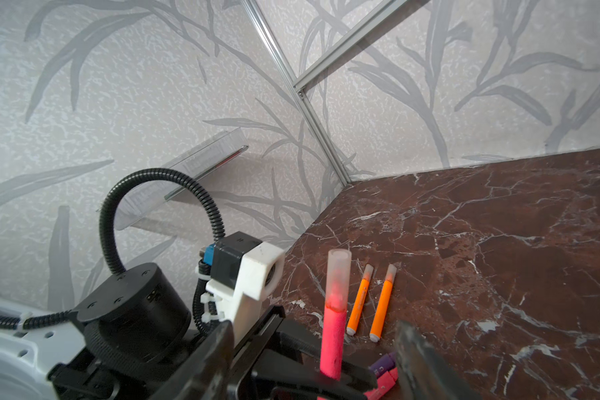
Input: Would the orange pen located at (383, 303) need a longer hook than the translucent pen cap located at (338, 263) to pull it in to the camera?
1: yes 2: no
Output: 1
Input: Cutting a taut straight cable from the camera to each object, which object, the orange pen located at (383, 303) or the translucent pen cap located at (338, 263), gets the longer cable?
1: the orange pen 2: the translucent pen cap
Output: 1
